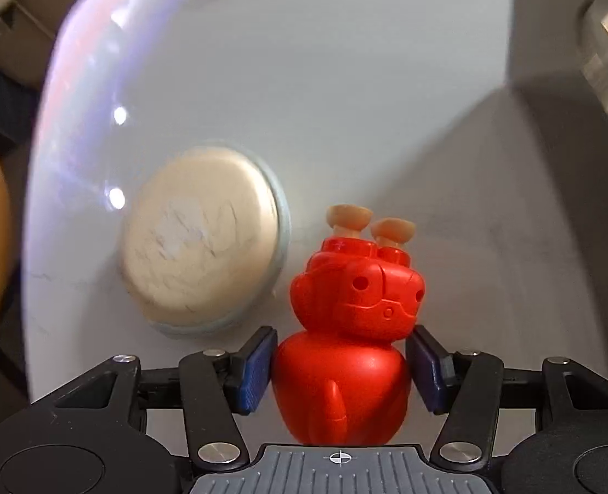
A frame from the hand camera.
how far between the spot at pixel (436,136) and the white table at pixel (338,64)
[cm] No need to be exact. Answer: 8 centimeters.
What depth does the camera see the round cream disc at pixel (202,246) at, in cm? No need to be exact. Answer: 20 centimeters.
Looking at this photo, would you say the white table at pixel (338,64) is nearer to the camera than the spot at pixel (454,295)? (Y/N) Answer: N.
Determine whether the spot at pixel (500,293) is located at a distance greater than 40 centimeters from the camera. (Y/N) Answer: N.
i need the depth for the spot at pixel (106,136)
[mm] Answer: 291 millimeters.
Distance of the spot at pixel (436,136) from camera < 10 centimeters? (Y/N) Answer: N.
